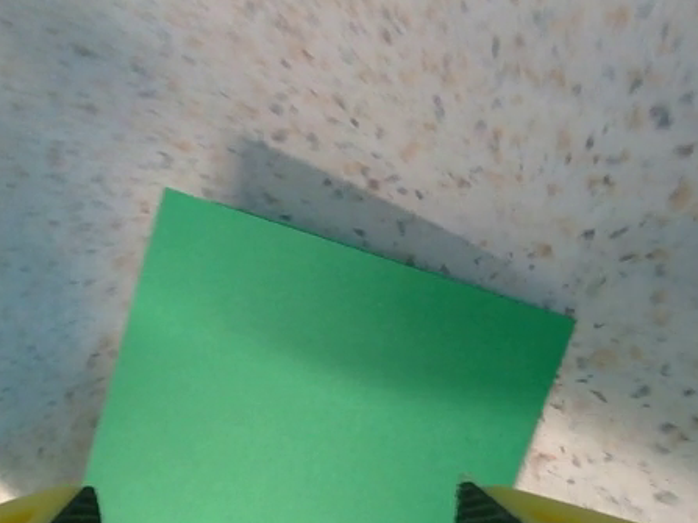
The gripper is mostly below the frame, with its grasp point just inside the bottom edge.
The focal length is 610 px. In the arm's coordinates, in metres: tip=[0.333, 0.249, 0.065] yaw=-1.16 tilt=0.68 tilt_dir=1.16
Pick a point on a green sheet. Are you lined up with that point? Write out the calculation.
Green sheet: at (311, 386)
Going straight down, the gripper lands at: (381, 451)
Error right in the picture ~ -0.015 m
Error up in the picture ~ 0.014 m
Picture right, in the arm's axes = (cos(yaw), sin(yaw)) = (cos(-1.16), sin(-1.16)) = (0.399, -0.917)
Picture up, in the arm's axes = (-sin(yaw), cos(yaw)) = (0.917, 0.399)
Move = error right * picture right + error up * picture up = -0.015 * (0.399, -0.917) + 0.014 * (0.917, 0.399) = (0.007, 0.019) m
Goal = tip + move = (0.333, 0.249) + (0.007, 0.019) = (0.340, 0.268) m
Length of the move = sqrt(0.007**2 + 0.019**2) = 0.02025 m
Lined up (within 0.02 m)? 0.02025 >= 0.02, so no
